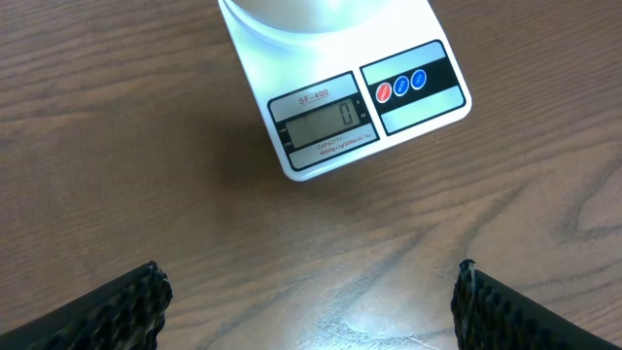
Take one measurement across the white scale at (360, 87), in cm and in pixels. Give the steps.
Physical size ~ 14.9 cm
Edges: (254, 93), (437, 22)
Size in the image = sqrt((437 - 254)**2 + (93 - 22)**2) = 196 px
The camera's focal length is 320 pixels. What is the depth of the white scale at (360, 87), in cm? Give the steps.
Depth = focal length * physical size / size in the image = 320 * 14.9 / 196 = 24.3 cm
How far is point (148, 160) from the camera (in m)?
0.239
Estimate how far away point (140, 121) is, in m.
0.244
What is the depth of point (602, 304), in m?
0.226
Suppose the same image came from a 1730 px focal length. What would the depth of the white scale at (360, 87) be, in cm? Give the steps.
Depth = focal length * physical size / size in the image = 1730 * 14.9 / 196 = 131.5 cm
